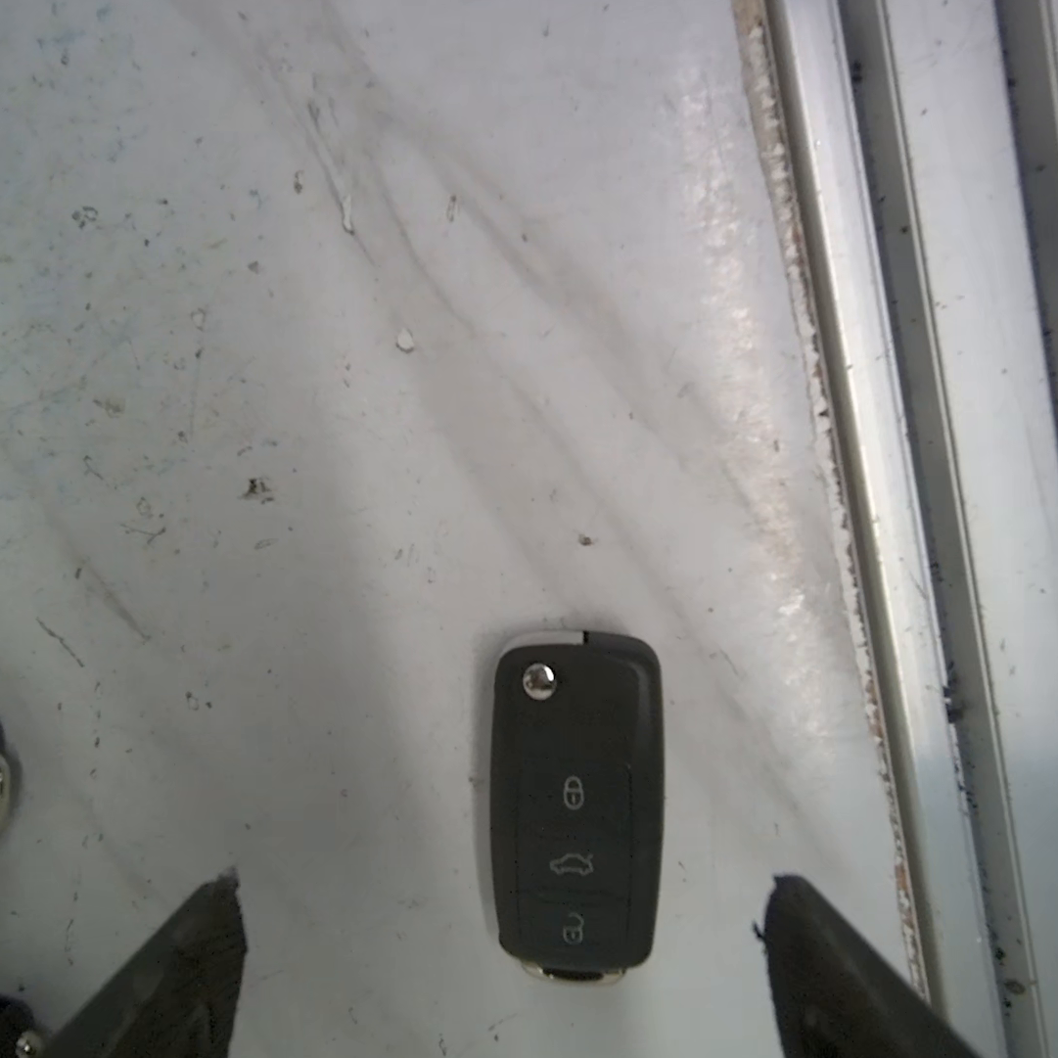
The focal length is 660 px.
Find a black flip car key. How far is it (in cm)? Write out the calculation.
Location: (574, 683)
Opposite edges: (576, 632), (576, 980)
Apparent size = 980 - 632 = 348 px
Real size ≈ 6.7 cm
Distance = focal length · real size / apparent size = 660 · 6.7 / 348 = 12.7 cm
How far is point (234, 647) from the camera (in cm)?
13.9
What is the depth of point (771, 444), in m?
0.132
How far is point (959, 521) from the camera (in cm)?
13.3
